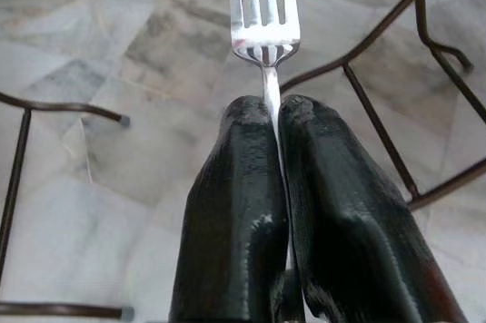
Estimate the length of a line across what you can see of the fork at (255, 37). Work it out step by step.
Actual span ~ 2.1 cm
Edge pixels: (232, 38), (299, 36)
Span in the image = sqrt((299 - 232)**2 + (38 - 36)**2) = 67 px
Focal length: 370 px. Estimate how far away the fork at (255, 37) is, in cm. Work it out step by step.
Distance from the camera = focal length * actual span / span in the image = 370 * 2.1 / 67 = 11.6 cm
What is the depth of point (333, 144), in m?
0.067
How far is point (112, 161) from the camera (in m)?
0.912
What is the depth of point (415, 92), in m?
1.034
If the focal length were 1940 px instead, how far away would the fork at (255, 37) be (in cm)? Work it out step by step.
Distance from the camera = focal length * actual span / span in the image = 1940 * 2.1 / 67 = 60.8 cm
